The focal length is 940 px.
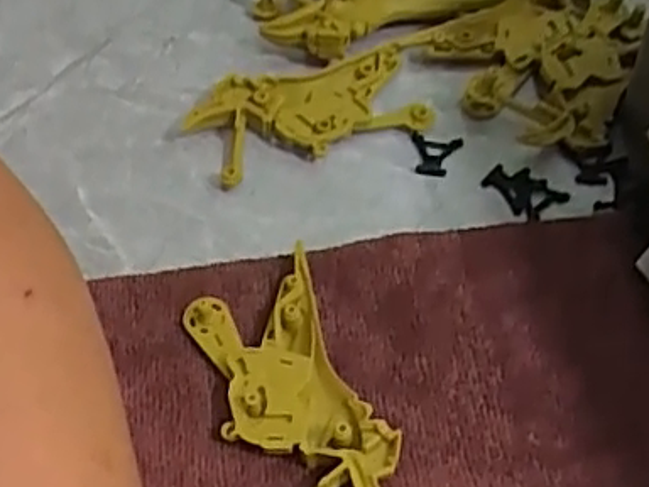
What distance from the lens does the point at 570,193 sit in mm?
373

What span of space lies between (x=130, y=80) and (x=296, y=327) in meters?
0.165

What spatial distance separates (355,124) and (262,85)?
44mm

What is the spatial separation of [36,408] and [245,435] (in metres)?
0.083

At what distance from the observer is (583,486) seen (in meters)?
0.298

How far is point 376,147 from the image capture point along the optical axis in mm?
392

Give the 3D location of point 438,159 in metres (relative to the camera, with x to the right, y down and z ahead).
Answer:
(0.046, -0.034, 0.388)

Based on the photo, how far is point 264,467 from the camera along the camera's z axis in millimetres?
303

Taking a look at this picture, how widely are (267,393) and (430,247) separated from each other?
0.277ft

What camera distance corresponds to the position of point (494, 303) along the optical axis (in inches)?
13.18

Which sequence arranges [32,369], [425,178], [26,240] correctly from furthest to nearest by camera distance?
1. [425,178]
2. [26,240]
3. [32,369]

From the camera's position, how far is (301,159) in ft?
1.285

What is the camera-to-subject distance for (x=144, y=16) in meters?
0.467

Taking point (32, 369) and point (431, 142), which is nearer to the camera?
point (32, 369)

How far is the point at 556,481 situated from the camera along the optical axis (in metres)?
0.298

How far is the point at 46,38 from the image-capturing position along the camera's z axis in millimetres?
436

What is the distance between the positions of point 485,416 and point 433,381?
0.81 inches

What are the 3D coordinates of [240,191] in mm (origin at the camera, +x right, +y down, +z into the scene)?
(-34, -21, 383)

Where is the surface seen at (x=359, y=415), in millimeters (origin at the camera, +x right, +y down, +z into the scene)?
(11, 55, 301)

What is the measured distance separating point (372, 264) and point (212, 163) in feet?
0.292

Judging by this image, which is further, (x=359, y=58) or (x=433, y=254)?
(x=359, y=58)

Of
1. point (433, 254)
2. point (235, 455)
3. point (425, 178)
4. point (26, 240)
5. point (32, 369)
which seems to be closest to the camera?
point (32, 369)
